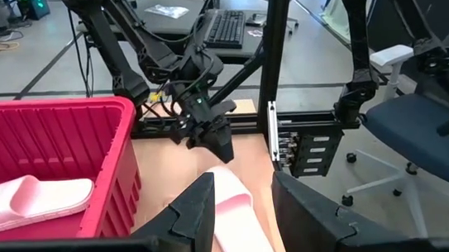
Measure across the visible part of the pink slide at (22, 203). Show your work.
True size ≈ 9.5 cm
Opposite edges: (16, 178), (27, 224)
Apparent size = √((27 - 16)² + (224 - 178)²) = 47 px
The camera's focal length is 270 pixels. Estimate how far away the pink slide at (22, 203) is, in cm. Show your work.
Depth = focal length × true size / apparent size = 270 × 9.5 / 47 = 54.6 cm
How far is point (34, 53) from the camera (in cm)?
349.6
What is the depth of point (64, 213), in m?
0.521
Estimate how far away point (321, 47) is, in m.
3.650
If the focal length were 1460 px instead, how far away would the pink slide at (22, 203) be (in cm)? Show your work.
Depth = focal length × true size / apparent size = 1460 × 9.5 / 47 = 295.1 cm
